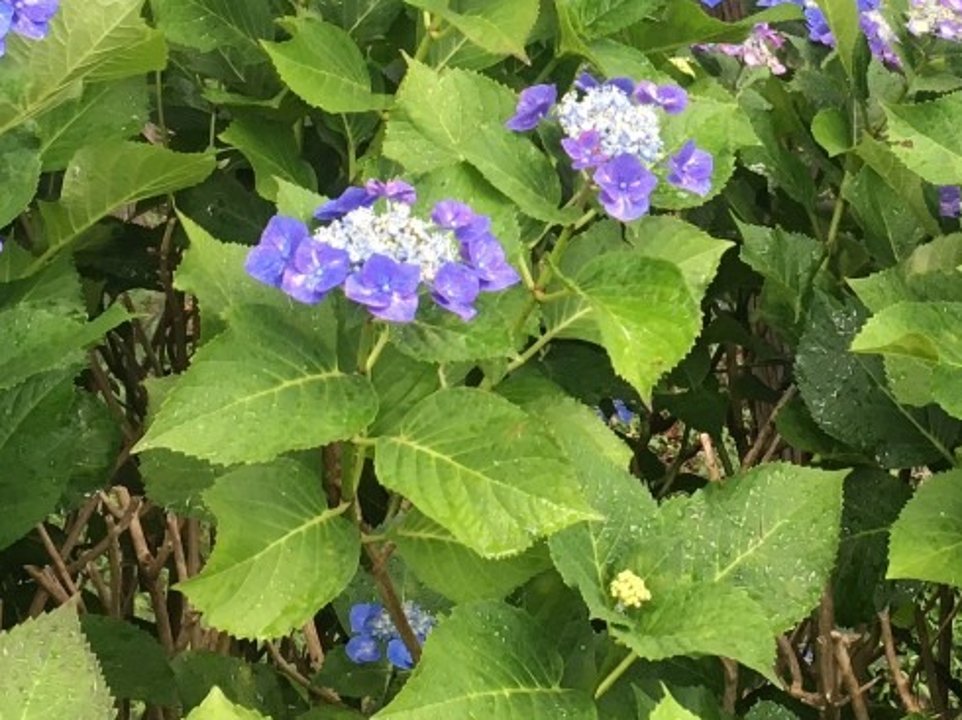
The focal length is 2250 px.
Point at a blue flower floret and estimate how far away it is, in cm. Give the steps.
Position in the image: (385, 254)
Edge pixels: (252, 250), (509, 263)
Size in pixels = √((509 − 252)² + (263 − 250)²) = 257 px
Real size ≈ 14.5 cm
Distance = focal length × real size / size in pixels = 2250 × 14.5 / 257 = 126.9 cm
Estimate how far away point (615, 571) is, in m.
1.28
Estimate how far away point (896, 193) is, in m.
1.34
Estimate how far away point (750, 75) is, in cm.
138.2
